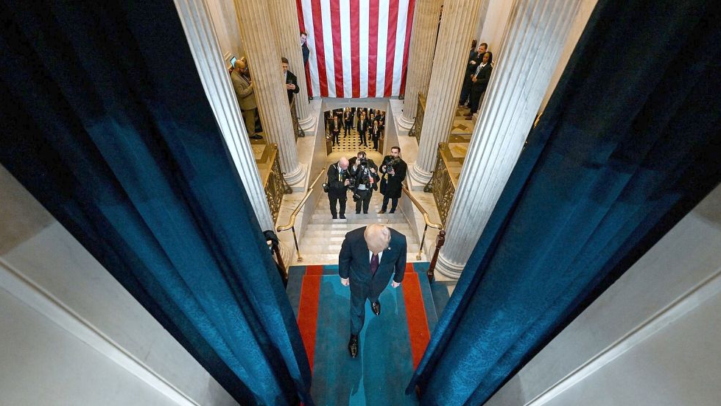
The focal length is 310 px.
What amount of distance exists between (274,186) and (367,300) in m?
2.78

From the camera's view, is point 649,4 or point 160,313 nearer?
point 649,4

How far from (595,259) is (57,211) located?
1779 millimetres

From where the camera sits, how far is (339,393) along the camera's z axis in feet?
9.58

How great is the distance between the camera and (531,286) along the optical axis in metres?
1.31

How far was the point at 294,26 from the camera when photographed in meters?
6.19

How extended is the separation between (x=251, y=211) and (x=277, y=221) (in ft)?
13.9

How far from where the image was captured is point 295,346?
209 centimetres

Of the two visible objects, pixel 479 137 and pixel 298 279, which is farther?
pixel 298 279

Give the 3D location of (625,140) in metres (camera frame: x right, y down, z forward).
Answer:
(0.79, -0.19, 0.93)

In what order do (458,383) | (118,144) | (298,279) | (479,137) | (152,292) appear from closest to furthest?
(118,144) < (152,292) < (458,383) < (479,137) < (298,279)

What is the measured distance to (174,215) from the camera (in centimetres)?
107

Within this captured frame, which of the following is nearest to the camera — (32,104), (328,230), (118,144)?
(32,104)

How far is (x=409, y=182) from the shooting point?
627cm

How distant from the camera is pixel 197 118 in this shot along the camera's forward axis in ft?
3.25

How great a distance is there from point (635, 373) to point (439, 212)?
4.53 meters

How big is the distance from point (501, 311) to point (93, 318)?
1.58 meters

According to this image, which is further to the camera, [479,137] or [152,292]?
[479,137]

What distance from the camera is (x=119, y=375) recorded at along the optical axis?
1132 millimetres

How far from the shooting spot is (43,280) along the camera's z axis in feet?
2.75

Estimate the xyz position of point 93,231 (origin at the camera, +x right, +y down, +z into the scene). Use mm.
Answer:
(-867, 91, 1019)

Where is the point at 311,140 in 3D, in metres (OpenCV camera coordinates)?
(-1.24, -1.57, 7.85)

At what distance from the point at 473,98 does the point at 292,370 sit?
6.58 metres
